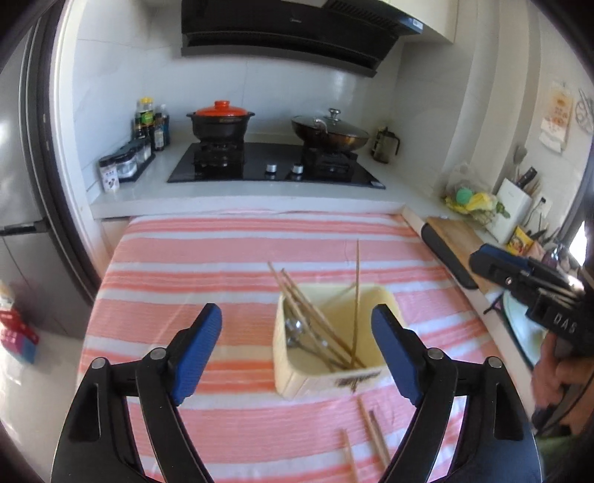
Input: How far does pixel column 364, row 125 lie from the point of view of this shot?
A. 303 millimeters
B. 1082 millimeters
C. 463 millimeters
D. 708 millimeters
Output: B.
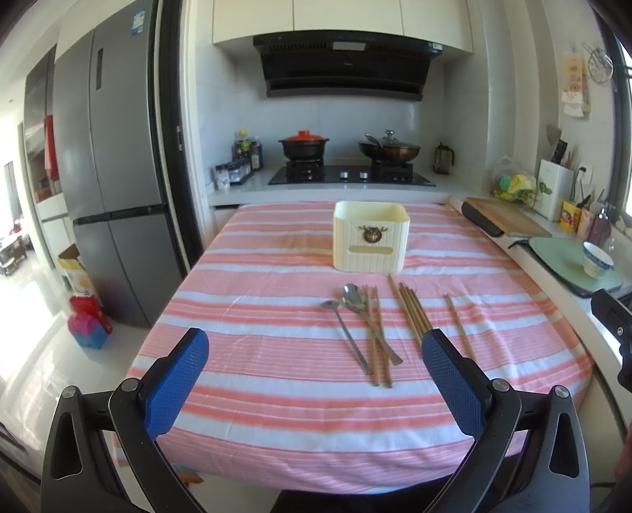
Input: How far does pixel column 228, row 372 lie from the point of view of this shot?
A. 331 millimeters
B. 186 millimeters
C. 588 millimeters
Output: A.
